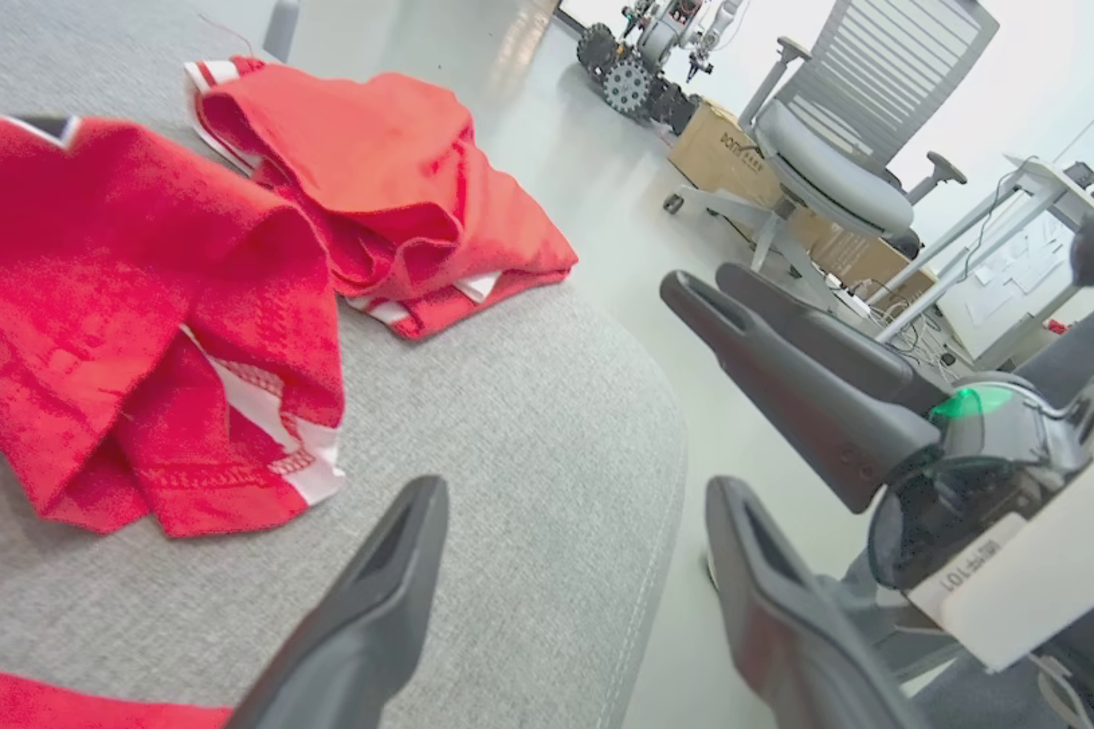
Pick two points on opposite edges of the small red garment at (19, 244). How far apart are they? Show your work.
Physical span ≈ 7.0 cm
Edges: (19, 478), (20, 118)
Span in the image = √((20 − 19)² + (478 − 118)²) = 360 px
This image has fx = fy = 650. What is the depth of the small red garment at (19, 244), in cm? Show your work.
Distance from the camera = focal length × physical span ÷ span in the image = 650 × 7.0 ÷ 360 = 12.6 cm
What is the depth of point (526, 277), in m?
0.369
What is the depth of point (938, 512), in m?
0.147
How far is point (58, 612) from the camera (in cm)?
13.6
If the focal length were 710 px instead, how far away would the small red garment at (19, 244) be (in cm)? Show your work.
Distance from the camera = focal length × physical span ÷ span in the image = 710 × 7.0 ÷ 360 = 13.8 cm
